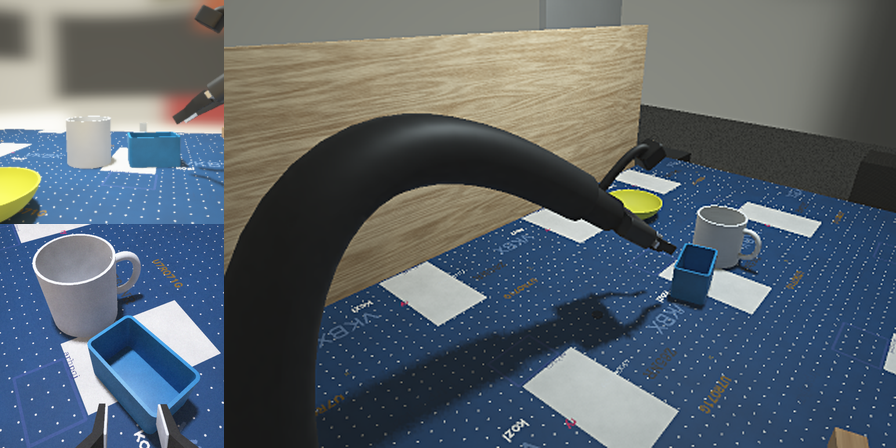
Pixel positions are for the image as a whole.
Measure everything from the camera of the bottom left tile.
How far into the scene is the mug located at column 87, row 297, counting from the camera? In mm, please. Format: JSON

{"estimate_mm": 240}

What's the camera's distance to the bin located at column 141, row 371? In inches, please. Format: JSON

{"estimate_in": 10.2}

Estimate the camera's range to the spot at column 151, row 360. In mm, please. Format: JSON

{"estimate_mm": 253}

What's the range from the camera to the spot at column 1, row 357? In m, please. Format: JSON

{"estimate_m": 0.283}

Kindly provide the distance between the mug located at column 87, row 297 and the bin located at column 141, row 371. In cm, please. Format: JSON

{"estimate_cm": 10.3}

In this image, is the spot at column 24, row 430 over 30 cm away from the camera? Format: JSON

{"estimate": false}

